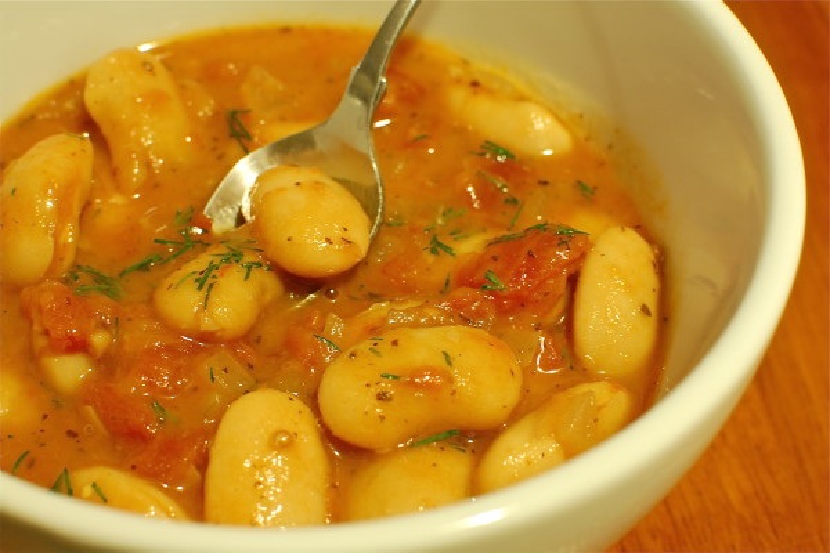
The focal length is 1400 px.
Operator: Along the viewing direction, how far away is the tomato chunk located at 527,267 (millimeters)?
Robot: ~203 mm
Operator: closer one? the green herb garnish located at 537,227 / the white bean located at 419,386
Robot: the white bean
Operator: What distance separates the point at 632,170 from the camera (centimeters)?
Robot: ~22.8 cm
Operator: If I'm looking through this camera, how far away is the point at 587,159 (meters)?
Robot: ~0.234 m
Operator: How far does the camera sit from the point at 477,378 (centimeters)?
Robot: ~18.7 cm
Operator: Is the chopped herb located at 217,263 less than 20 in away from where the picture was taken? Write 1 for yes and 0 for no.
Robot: 1
